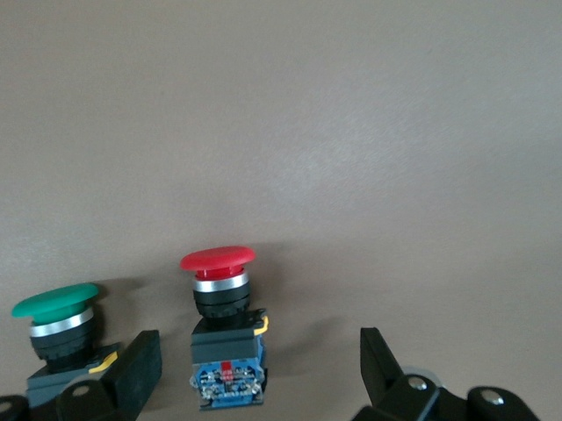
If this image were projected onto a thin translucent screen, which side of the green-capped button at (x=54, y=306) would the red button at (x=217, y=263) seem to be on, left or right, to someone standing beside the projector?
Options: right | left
right
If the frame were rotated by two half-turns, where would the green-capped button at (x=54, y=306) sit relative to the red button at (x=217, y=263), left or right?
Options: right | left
left
